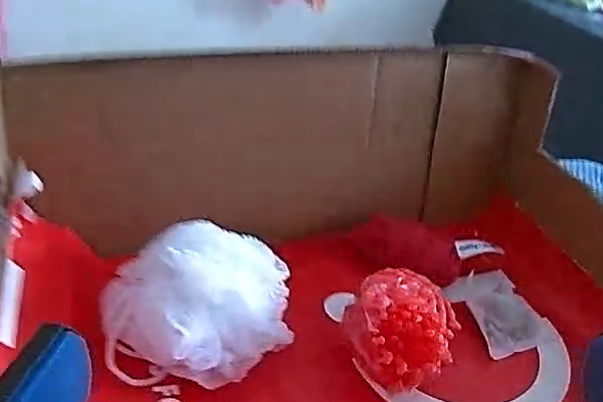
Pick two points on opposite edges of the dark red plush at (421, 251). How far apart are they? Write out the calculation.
Actual size ≈ 8.1 cm
Opposite edges: (348, 230), (462, 263)
Size in pixels = √((462 - 348)² + (263 - 230)²) = 119 px
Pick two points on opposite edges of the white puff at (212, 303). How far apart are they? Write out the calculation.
Actual size ≈ 9.9 cm
Opposite edges: (99, 309), (288, 300)
Size in pixels = √((288 - 99)² + (309 - 300)²) = 189 px
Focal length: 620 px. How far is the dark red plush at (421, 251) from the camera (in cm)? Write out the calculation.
Distance from the camera = focal length · actual size / size in pixels = 620 · 8.1 / 119 = 42.2 cm
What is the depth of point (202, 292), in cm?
27.9
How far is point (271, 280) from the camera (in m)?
0.315
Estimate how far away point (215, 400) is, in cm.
29.2
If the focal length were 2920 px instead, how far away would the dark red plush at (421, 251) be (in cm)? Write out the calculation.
Distance from the camera = focal length · actual size / size in pixels = 2920 · 8.1 / 119 = 198.8 cm
